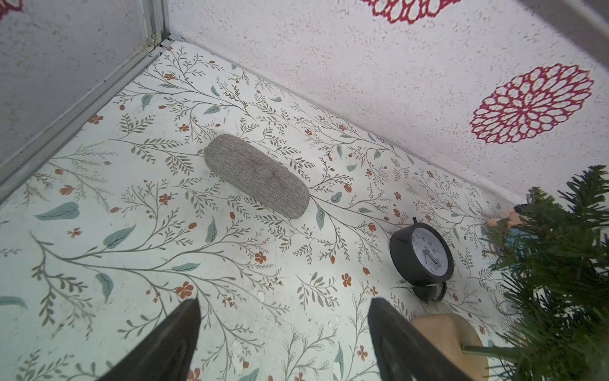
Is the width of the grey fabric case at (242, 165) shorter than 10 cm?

yes

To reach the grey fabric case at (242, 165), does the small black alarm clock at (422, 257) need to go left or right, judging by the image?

left

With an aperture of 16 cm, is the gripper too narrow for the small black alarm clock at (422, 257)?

no

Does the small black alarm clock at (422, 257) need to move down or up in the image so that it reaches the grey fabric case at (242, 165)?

up

